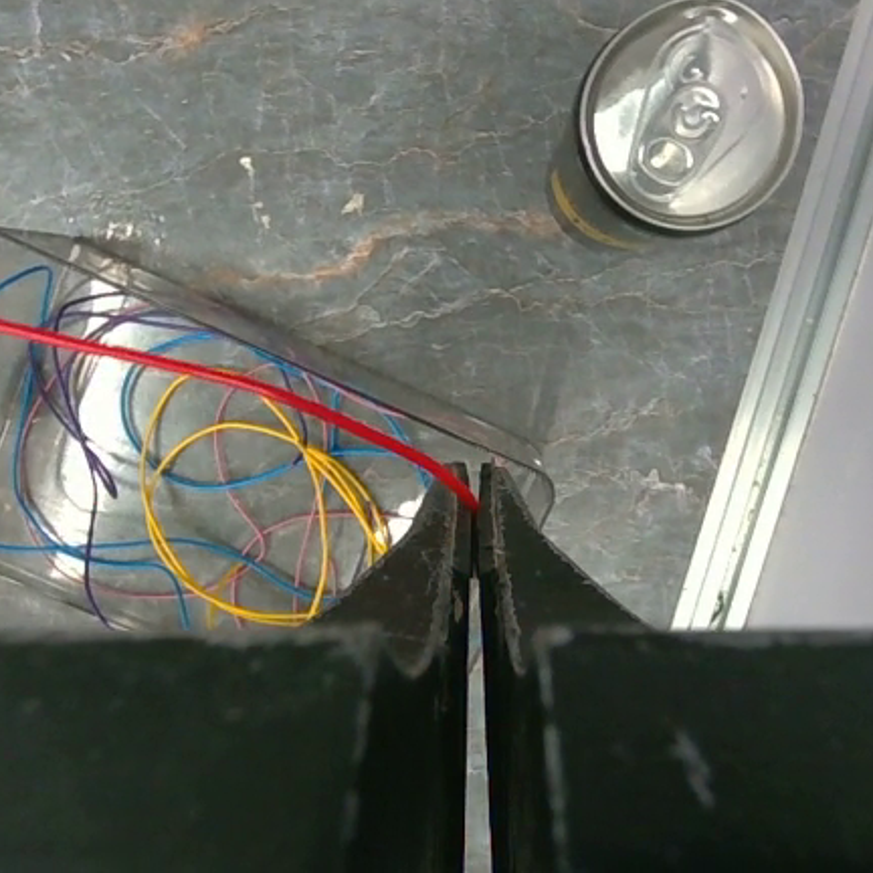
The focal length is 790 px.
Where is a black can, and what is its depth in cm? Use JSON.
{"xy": [684, 130], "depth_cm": 19.1}
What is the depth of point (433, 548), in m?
0.104
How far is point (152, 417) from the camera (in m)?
0.342
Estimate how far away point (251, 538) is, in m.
0.353
